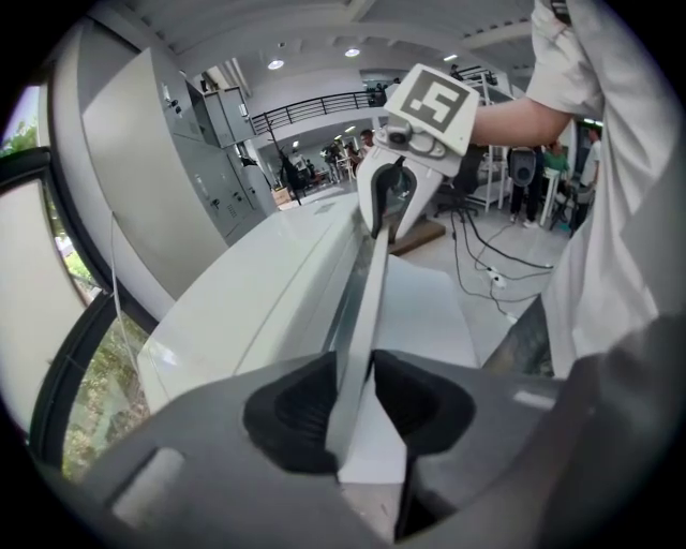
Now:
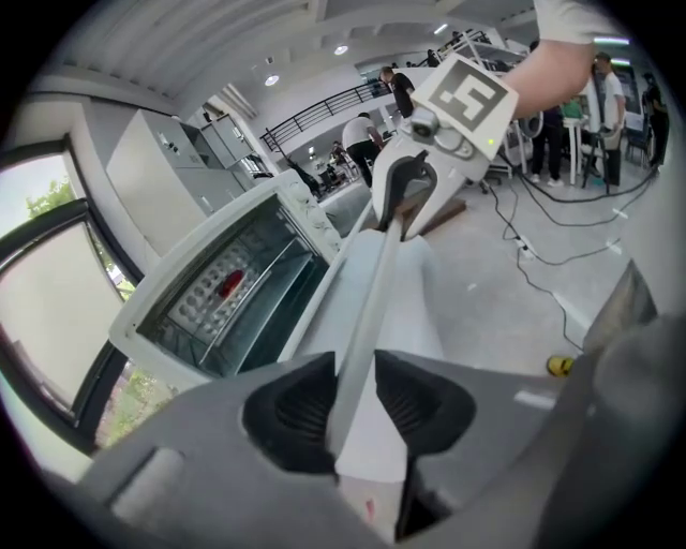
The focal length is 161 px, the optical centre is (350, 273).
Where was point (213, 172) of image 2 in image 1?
[210, 148]
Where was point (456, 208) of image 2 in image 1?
[436, 232]
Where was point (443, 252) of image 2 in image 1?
[423, 272]
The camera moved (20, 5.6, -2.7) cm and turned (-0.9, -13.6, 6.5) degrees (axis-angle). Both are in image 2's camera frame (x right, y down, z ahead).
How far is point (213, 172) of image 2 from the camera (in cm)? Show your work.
In image 1: (210, 148)
Lens distortion: too large to triangulate
Estimated depth ≈ 69.7 cm
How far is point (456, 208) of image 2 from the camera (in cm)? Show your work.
In image 1: (436, 232)
Lens distortion: too large to triangulate
Estimated depth ≈ 144.4 cm
